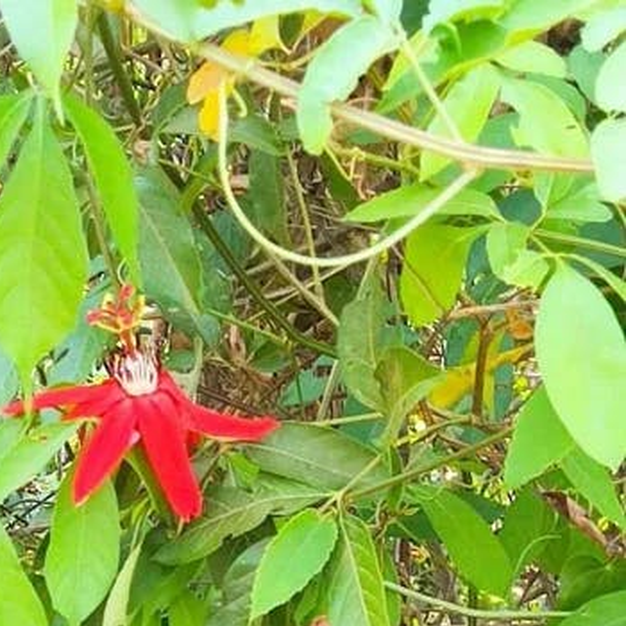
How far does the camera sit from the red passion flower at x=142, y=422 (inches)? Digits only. 32.3
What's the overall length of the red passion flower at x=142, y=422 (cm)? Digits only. 8.7
